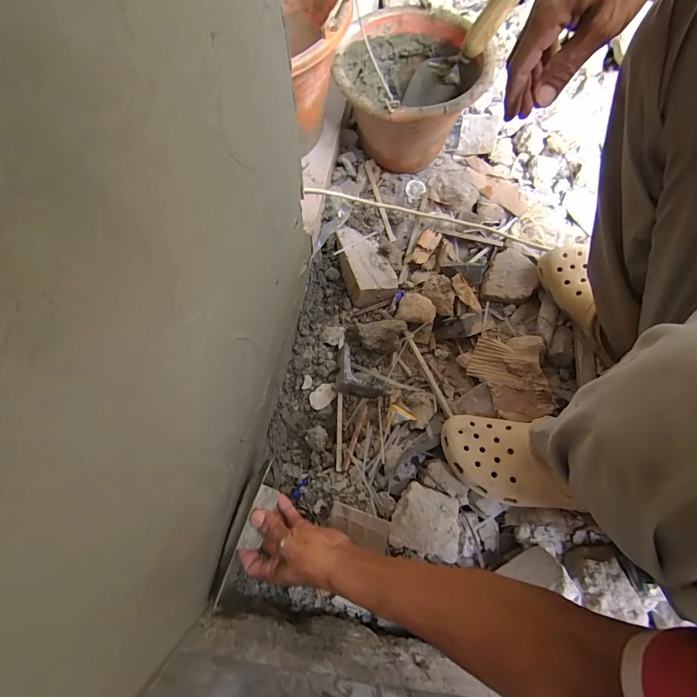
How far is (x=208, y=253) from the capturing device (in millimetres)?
252

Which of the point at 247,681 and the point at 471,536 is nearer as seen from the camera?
the point at 247,681

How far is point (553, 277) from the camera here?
573 millimetres

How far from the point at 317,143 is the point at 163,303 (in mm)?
551

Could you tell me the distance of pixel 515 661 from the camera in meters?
0.27

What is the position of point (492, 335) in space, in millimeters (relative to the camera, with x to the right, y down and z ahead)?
(247, -23, 612)

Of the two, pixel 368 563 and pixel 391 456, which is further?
pixel 391 456

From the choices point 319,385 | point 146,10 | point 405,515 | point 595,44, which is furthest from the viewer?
point 319,385

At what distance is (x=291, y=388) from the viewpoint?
59.9 cm

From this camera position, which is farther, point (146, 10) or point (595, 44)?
point (595, 44)

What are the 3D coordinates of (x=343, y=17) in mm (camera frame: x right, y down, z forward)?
(-7, -422, 454)

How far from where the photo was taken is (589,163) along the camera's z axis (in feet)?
2.22

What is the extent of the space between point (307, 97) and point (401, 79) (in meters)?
0.29

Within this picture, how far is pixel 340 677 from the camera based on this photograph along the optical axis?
348 mm

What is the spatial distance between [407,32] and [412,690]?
0.94 metres

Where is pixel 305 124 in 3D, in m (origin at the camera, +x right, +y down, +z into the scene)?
(-0.069, -0.359, 0.570)

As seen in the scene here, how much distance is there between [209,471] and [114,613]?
12.4 centimetres

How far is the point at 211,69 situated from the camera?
206mm

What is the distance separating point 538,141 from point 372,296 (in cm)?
47.8

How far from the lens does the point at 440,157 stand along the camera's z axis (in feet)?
2.32

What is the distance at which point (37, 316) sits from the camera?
126 mm

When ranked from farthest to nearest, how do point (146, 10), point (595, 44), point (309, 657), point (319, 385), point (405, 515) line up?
point (319, 385)
point (405, 515)
point (309, 657)
point (595, 44)
point (146, 10)

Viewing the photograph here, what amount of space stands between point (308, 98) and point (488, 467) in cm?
58.4
